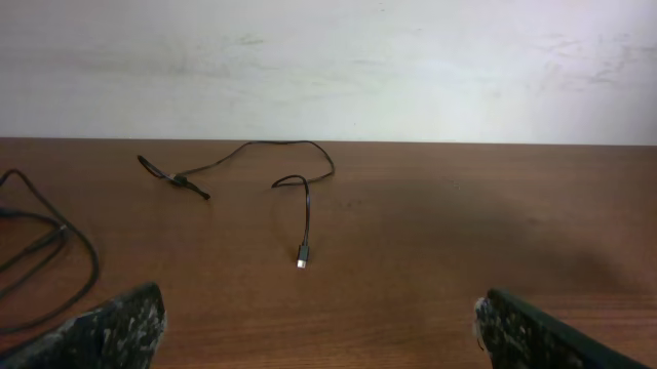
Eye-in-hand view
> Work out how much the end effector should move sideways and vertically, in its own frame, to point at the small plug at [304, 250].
Left by 26 mm, down by 148 mm
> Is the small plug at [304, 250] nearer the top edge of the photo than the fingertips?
Yes
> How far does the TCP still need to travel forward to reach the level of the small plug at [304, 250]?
About 219 mm
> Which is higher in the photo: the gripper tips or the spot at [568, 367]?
The gripper tips
